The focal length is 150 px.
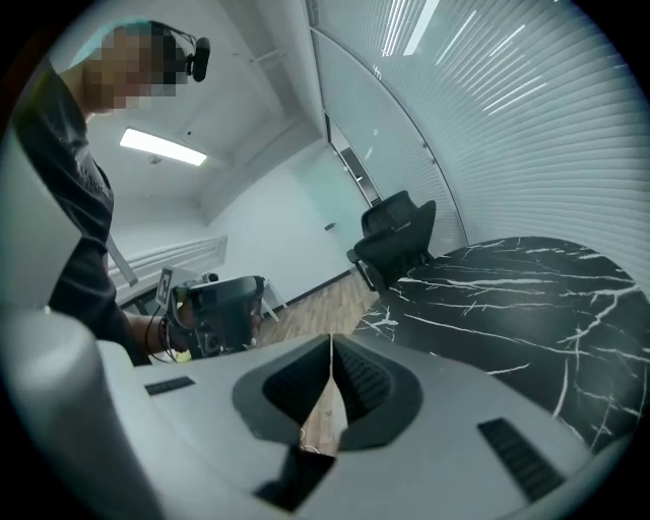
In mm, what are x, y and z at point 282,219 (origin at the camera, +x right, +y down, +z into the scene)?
(-846, -698, 2732)

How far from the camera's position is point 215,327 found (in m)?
0.16

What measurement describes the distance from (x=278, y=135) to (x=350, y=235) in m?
2.41

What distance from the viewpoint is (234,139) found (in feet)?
7.32

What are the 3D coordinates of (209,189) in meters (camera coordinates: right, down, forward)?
(-2.615, -1.501, 2.716)

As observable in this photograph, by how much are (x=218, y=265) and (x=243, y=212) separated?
126.9 centimetres

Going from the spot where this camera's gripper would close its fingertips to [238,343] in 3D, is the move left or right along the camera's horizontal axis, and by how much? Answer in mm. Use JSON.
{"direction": "left", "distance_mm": 121}

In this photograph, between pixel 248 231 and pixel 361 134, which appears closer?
pixel 361 134

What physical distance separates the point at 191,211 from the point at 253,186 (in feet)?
5.12

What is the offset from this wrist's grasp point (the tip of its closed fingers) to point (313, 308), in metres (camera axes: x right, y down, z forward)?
(-0.240, 0.775, 2.310)

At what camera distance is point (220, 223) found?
283.6 cm

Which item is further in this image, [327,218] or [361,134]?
[327,218]

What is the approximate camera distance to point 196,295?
148mm

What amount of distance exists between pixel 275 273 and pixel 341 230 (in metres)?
1.54

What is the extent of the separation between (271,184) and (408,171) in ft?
8.17

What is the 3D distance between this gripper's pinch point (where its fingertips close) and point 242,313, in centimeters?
12.6

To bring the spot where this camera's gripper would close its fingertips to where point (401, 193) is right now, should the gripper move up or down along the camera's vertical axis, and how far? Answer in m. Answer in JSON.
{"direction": "up", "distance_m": 0.379}

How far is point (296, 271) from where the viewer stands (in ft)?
9.53

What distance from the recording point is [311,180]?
8.423 ft

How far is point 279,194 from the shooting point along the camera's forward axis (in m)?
2.65

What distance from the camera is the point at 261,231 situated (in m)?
2.80

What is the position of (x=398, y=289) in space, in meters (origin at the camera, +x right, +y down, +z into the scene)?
(0.265, 0.123, 0.542)

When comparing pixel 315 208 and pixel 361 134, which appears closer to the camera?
pixel 361 134

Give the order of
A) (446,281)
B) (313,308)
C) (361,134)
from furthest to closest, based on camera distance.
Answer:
(313,308), (361,134), (446,281)

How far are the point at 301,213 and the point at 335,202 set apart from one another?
2.137 ft

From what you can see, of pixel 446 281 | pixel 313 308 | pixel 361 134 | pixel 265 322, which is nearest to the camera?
pixel 446 281

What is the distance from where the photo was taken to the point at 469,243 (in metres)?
0.68
